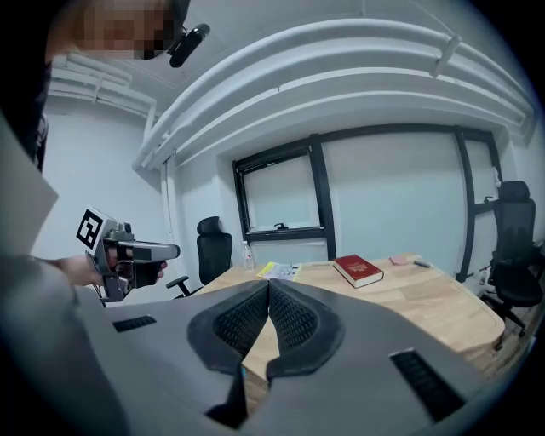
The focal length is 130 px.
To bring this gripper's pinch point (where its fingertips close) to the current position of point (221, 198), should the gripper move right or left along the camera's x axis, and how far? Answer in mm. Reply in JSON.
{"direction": "left", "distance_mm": 486}

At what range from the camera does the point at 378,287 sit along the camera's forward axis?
451mm

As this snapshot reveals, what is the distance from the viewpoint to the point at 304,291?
78 millimetres

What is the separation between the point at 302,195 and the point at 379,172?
0.776 m

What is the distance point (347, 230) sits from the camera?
3.662 ft

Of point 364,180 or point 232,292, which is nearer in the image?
point 232,292

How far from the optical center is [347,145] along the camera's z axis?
3.395 ft

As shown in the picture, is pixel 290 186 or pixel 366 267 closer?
pixel 366 267

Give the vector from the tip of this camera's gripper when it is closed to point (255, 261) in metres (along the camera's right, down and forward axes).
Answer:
(-0.189, 0.534, 1.439)

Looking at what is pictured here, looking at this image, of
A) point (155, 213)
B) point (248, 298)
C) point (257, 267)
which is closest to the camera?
point (248, 298)

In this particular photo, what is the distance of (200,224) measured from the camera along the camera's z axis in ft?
4.091

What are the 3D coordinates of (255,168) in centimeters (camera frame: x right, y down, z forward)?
(-16.3, -51.7, 136.0)

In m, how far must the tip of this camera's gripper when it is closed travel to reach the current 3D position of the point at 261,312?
0.031

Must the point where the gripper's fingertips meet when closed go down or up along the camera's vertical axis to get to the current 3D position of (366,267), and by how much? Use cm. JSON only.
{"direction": "down", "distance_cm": 23.3}

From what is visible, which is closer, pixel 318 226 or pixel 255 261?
pixel 318 226

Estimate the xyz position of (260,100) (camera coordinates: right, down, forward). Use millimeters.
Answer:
(-84, -917, 818)

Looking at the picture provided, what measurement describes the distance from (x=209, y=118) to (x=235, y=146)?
346 millimetres

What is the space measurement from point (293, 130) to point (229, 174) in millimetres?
815

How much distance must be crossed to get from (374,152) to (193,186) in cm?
197.4

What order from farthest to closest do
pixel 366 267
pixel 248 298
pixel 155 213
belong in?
1. pixel 155 213
2. pixel 366 267
3. pixel 248 298

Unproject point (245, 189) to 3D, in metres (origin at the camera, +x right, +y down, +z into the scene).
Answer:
(-0.298, -0.306, 1.498)

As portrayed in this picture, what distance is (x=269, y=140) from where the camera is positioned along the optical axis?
111.9cm

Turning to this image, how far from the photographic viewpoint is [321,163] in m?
1.063

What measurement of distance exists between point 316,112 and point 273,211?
1.008 metres

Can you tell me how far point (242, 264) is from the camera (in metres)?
1.059

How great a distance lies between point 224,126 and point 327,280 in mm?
1500

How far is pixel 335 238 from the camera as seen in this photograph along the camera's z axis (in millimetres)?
1070
